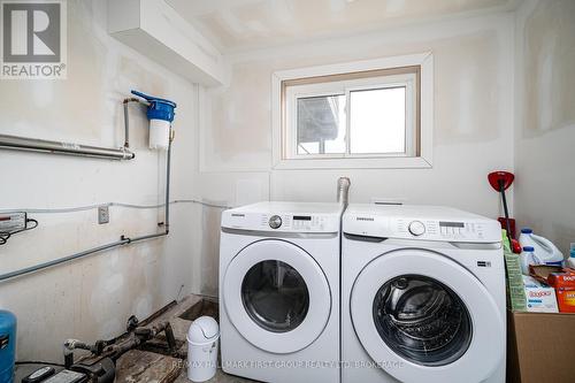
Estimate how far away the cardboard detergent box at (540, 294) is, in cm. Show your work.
Edges: (529, 275), (529, 312)
Real span ≈ 15.2 cm
Span in pixels = 312 - 275 = 37 px
Focal length ≈ 240 px
Distance from the camera = focal length · real span / span in pixels = 240 · 15.2 / 37 = 98.6 cm
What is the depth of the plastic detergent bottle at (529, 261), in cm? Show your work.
Edges: (529, 245), (529, 274)
Real span ≈ 14.1 cm
Span in pixels = 274 - 245 = 29 px
Distance from the camera = focal length · real span / span in pixels = 240 · 14.1 / 29 = 116.7 cm
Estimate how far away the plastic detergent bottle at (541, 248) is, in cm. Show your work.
Edges: (520, 230), (561, 264)
Real span ≈ 25.8 cm
Span in pixels = √((561 - 520)² + (264 - 230)²) = 53 px
Distance from the camera = focal length · real span / span in pixels = 240 · 25.8 / 53 = 116.8 cm
